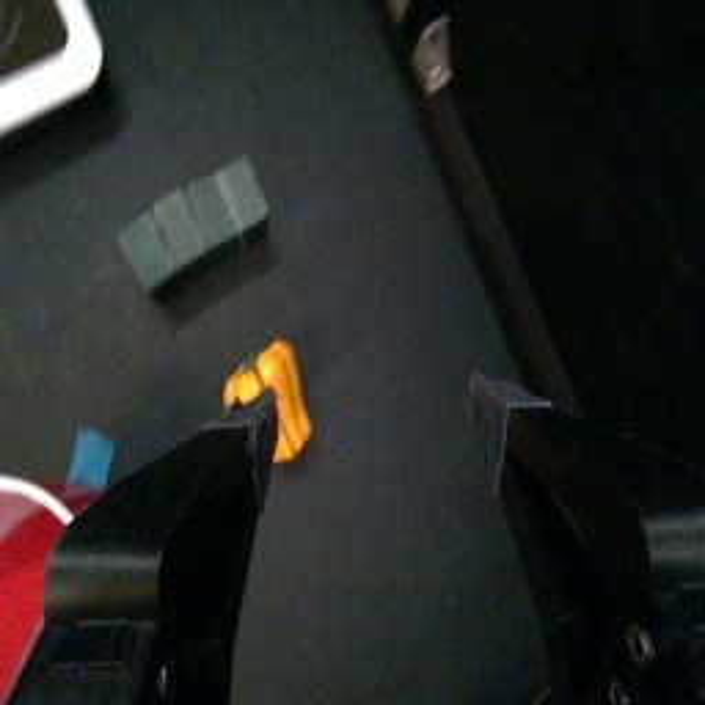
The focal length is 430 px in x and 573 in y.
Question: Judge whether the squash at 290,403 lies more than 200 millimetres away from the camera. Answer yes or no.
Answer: Yes.

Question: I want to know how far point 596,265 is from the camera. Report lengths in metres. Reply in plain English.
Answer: The range from the camera to point 596,265 is 0.282 metres.

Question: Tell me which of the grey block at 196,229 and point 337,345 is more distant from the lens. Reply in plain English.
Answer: As for the grey block at 196,229 and point 337,345, the farther away is point 337,345.

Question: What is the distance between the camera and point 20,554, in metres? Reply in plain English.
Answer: From where the picture was taken, point 20,554 is about 0.246 metres away.

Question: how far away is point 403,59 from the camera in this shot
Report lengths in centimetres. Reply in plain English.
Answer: From the lens, point 403,59 is about 35.0 centimetres away.

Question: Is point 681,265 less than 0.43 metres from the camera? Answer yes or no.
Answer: Yes.

